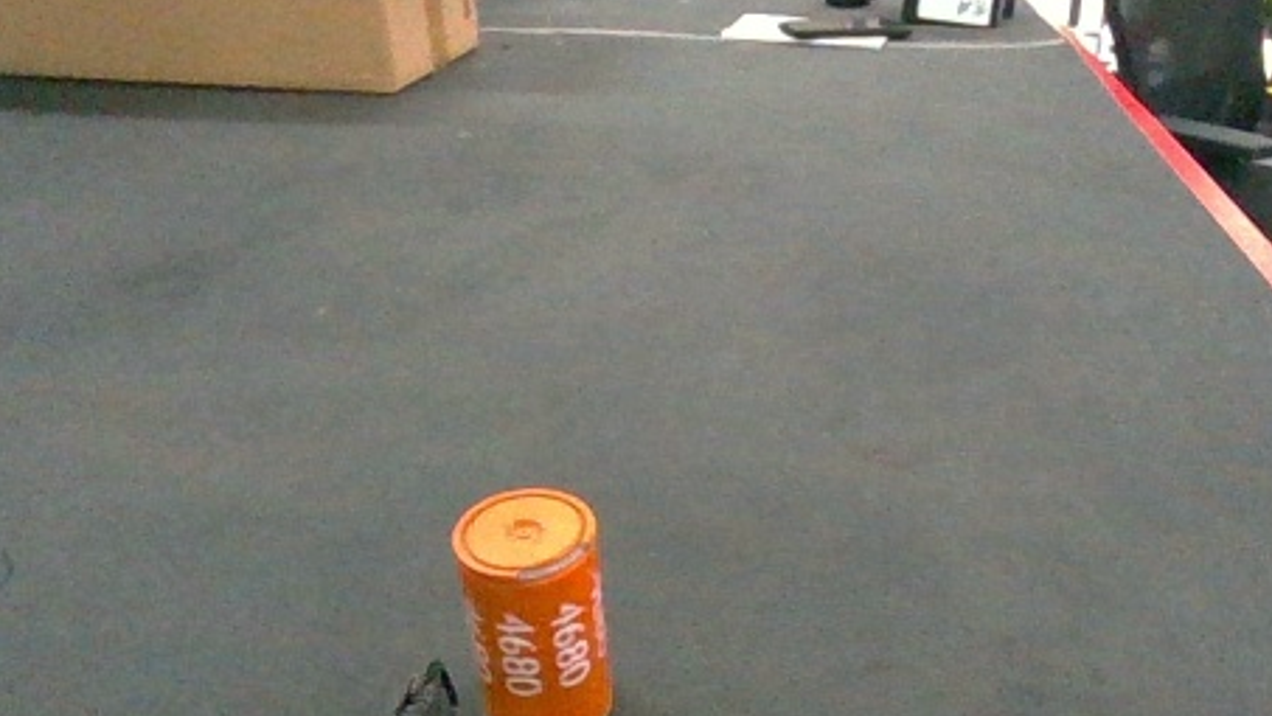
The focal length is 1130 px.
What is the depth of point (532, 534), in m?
0.361
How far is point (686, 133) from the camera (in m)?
1.069
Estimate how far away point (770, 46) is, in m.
1.414
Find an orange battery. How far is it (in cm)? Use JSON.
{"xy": [537, 621], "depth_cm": 35.4}
